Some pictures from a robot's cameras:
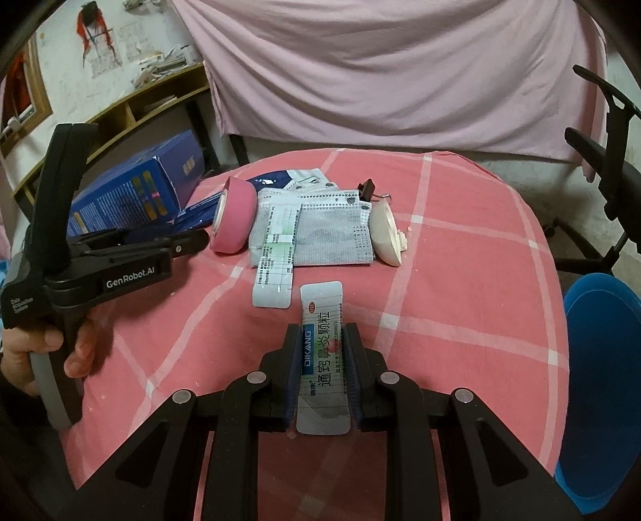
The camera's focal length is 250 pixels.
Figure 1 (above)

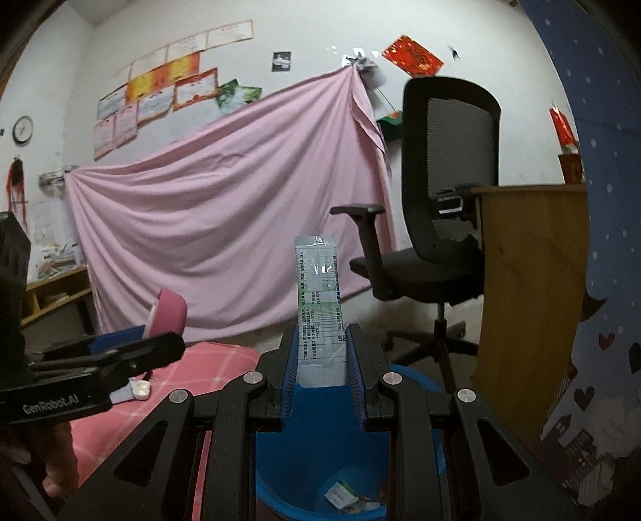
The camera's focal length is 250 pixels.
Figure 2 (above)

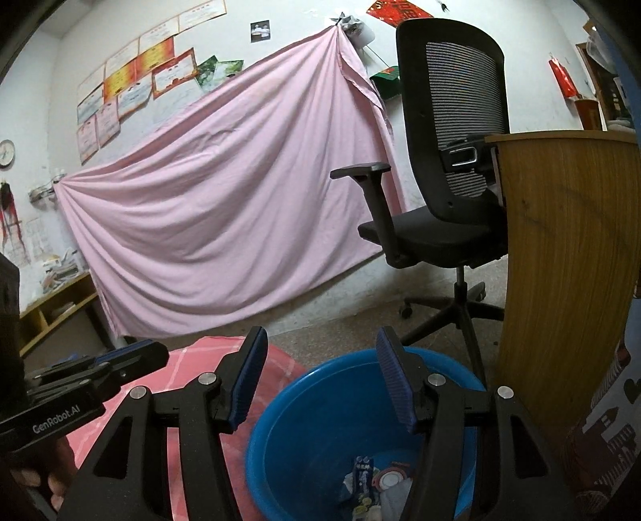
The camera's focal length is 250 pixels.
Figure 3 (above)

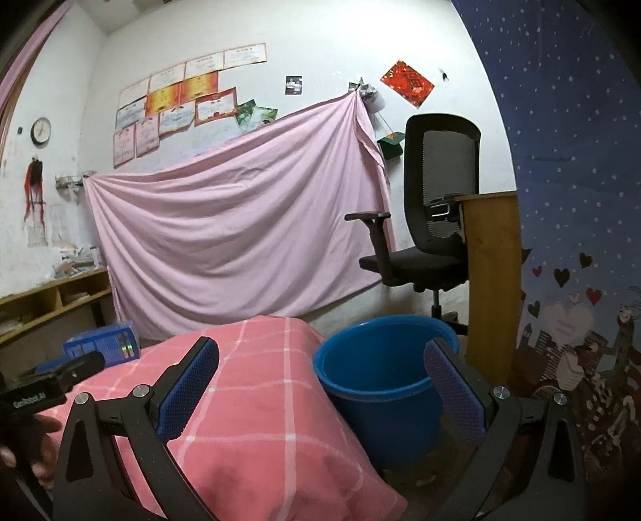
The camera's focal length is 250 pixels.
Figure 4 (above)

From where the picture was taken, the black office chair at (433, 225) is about 72.1 centimeters away.
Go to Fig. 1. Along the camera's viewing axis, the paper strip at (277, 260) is 15.1 centimeters out.
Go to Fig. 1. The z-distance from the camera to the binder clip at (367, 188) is 20.9 centimeters.
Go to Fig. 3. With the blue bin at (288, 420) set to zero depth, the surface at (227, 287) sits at 81.6 centimeters.
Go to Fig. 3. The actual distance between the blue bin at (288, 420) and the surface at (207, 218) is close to 95.1 centimeters.
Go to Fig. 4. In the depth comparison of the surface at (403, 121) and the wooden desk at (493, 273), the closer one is the wooden desk at (493, 273).
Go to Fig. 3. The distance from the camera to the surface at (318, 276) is 113.7 centimeters.
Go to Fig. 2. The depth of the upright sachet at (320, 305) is 12.0 centimeters.
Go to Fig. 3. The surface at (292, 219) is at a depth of 105.0 centimeters.
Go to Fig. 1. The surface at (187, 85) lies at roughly 84.7 centimeters from the camera.
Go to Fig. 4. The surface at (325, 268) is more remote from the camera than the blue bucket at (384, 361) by 81.5 centimeters.
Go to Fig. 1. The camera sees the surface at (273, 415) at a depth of 6.2 centimeters.
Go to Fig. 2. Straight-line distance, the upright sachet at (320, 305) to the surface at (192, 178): 115.8 centimeters.
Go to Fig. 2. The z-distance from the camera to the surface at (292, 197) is 110.1 centimeters.
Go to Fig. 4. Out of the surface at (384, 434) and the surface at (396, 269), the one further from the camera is the surface at (396, 269).
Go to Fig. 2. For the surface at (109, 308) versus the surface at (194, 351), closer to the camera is the surface at (194, 351).
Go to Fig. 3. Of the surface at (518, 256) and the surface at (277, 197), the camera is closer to the surface at (518, 256).
